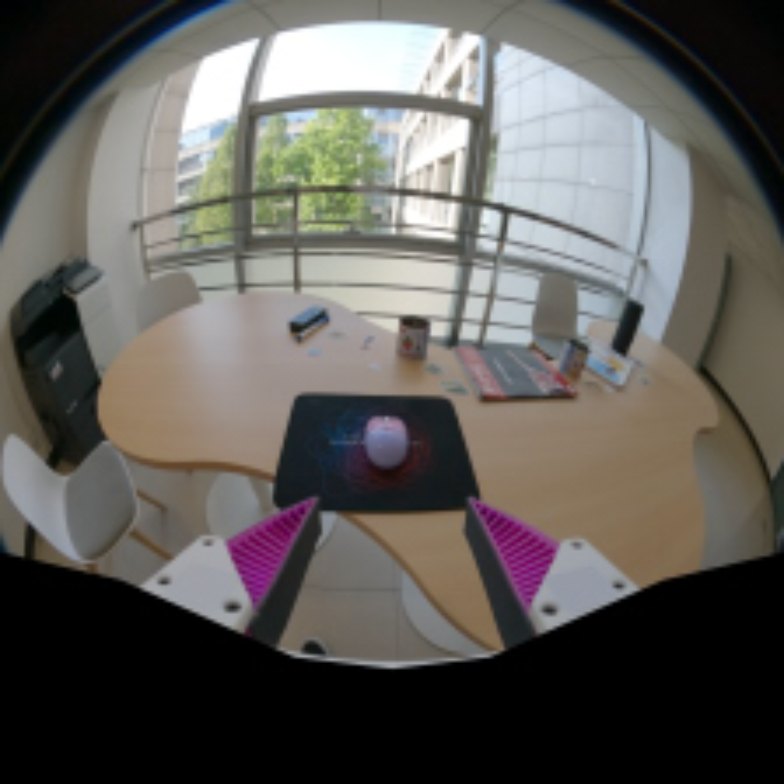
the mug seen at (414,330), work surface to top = 8.1cm.
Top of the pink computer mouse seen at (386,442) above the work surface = 5.2cm.
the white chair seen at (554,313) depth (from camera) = 158.8cm.
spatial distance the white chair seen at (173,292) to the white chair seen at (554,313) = 204.5cm.
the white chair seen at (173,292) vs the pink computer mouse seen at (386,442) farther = The white chair.
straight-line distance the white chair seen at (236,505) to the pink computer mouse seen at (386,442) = 103.2cm.
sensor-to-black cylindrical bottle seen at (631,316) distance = 81.7cm.
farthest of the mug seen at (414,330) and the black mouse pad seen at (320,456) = The mug.
